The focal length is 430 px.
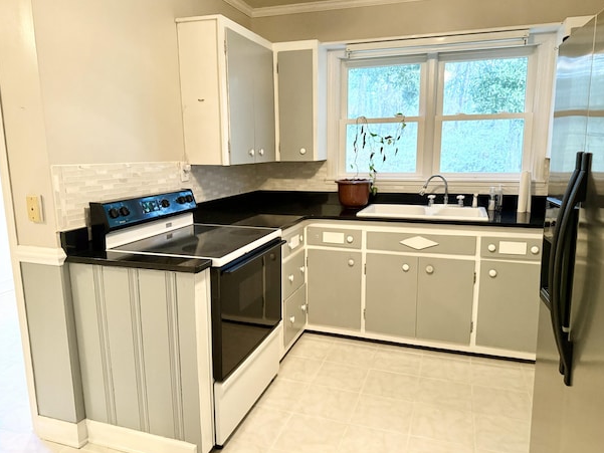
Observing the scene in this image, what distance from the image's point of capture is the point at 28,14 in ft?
5.64

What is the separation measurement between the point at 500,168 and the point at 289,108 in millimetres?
1661

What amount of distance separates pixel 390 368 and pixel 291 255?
939 mm

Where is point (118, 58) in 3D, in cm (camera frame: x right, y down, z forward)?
(-92, -84, 216)

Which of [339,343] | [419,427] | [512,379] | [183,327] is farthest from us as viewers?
[339,343]

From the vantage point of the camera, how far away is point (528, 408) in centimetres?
228

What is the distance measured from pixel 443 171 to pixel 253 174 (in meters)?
1.58

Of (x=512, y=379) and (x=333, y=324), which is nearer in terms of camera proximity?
(x=512, y=379)

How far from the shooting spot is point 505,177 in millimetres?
3227

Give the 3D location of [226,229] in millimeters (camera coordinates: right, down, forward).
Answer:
(-430, 17, 2462)

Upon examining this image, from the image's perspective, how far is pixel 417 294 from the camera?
2872 millimetres

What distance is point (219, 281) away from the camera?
1826 mm

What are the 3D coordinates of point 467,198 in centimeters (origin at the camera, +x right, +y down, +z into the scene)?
(127, -22, 331)

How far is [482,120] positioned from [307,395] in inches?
92.5

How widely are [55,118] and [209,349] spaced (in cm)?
119

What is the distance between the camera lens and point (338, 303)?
307 centimetres

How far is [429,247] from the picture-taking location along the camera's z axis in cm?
280

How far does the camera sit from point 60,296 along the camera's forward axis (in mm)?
1881

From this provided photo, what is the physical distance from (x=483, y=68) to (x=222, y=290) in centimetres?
261

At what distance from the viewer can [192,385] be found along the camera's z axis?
1.82 meters

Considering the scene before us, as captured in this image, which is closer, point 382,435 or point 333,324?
point 382,435

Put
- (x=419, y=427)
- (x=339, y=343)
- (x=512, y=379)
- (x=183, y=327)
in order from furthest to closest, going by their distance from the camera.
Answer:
(x=339, y=343) > (x=512, y=379) > (x=419, y=427) > (x=183, y=327)
